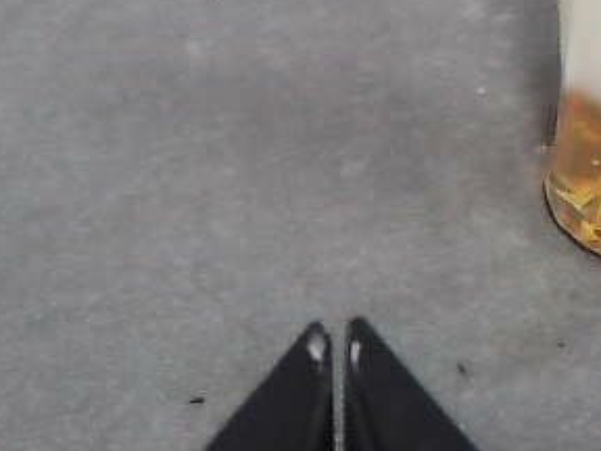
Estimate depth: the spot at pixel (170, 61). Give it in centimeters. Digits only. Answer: 40.4
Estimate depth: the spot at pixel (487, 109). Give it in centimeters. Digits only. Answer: 34.3
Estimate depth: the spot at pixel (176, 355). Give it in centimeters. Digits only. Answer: 28.0
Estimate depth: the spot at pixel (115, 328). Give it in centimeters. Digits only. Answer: 29.3
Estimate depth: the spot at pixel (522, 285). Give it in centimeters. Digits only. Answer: 28.0
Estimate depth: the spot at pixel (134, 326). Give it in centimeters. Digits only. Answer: 29.2
